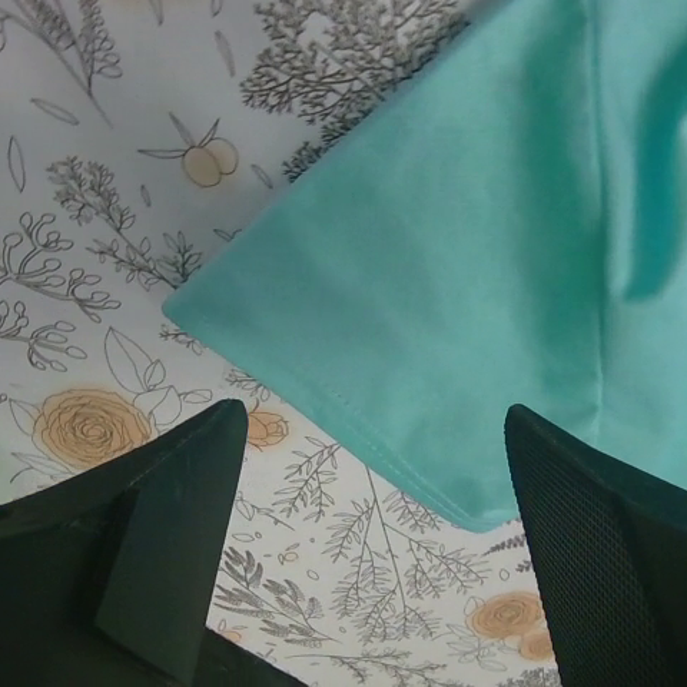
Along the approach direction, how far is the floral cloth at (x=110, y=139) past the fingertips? 5.1 cm
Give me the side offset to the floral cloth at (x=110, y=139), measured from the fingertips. left 6.7 cm
